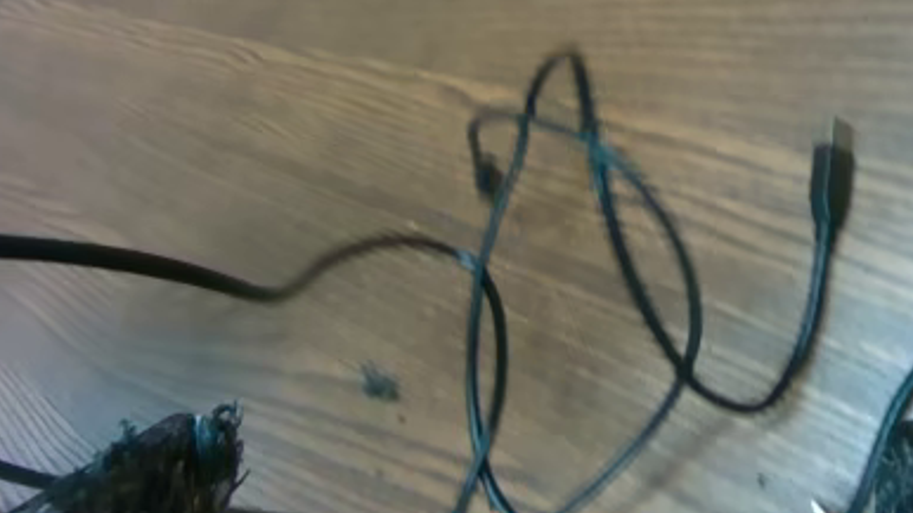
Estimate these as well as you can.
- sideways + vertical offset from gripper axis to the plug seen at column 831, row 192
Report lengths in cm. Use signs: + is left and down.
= [-10.4, 5.7]
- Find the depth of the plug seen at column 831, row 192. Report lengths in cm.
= 29.5
